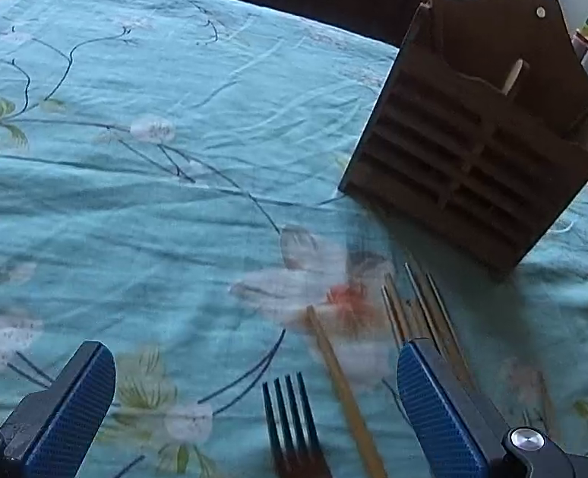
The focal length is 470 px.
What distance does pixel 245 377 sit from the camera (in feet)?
0.659

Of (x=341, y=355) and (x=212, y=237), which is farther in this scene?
(x=212, y=237)

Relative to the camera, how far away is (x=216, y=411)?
0.185 meters

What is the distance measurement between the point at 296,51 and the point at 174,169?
0.267 metres

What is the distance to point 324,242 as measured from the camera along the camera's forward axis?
0.282 metres

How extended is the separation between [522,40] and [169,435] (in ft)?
1.038

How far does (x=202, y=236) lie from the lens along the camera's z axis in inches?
9.87

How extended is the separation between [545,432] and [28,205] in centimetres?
32.1

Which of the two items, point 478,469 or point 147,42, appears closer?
point 478,469

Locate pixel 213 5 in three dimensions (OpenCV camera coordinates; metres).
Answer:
(-0.090, -0.272, 0.494)

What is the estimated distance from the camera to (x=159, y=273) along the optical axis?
0.223 m

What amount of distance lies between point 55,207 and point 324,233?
15.7 cm

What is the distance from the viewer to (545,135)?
0.251 meters

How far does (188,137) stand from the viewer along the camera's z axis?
307 mm

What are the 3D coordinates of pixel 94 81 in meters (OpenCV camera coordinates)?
(-0.149, -0.119, 0.317)

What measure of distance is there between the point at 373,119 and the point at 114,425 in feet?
0.758

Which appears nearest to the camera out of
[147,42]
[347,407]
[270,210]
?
[347,407]

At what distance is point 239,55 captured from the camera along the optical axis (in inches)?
16.78

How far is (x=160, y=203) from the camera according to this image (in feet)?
0.841

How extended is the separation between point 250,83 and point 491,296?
26.2 centimetres

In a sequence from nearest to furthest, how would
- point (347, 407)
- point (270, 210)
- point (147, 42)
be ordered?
point (347, 407) → point (270, 210) → point (147, 42)

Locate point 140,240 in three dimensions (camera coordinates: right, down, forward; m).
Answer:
(-0.079, 0.001, 0.233)
